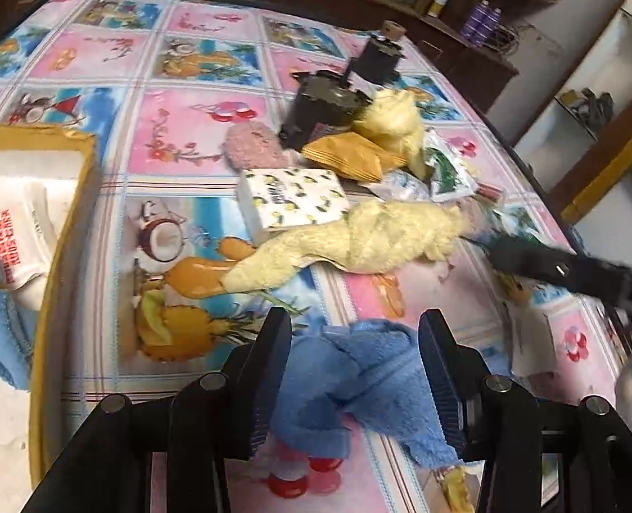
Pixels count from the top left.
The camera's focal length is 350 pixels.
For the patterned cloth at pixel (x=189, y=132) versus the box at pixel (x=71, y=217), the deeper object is the patterned cloth.
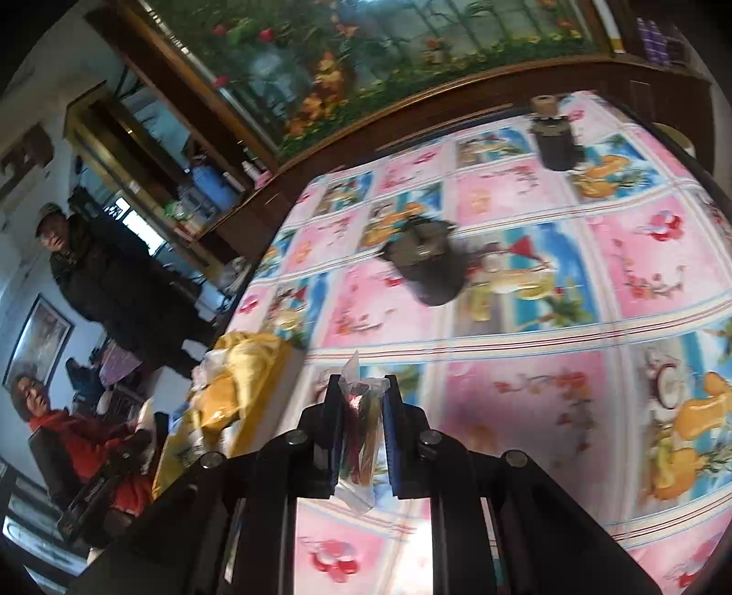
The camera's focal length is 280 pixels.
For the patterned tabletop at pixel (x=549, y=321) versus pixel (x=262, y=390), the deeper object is pixel (x=262, y=390).
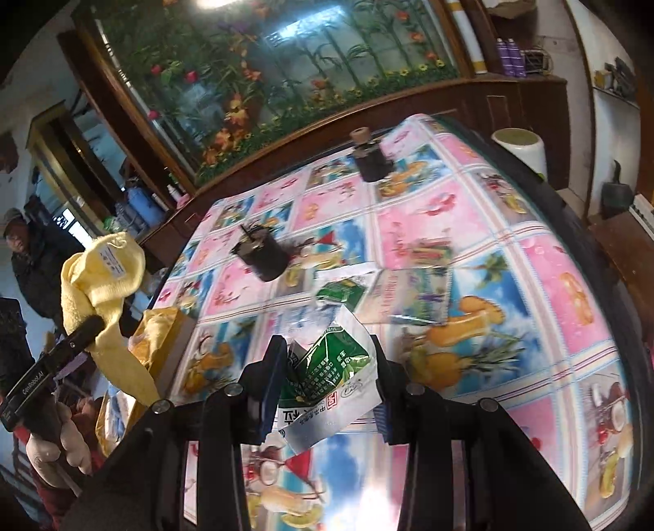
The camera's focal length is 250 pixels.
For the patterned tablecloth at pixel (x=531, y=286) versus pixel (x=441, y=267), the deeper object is pixel (x=441, y=267).
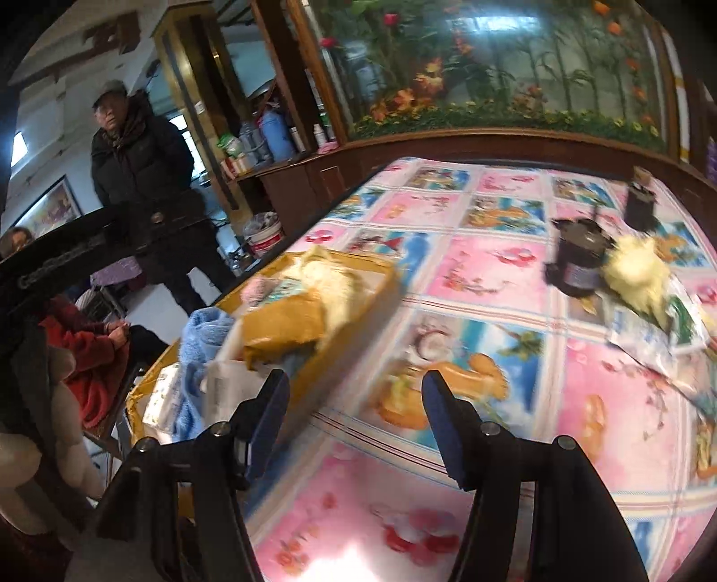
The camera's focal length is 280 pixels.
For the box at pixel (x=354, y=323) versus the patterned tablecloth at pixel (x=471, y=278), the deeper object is the patterned tablecloth.
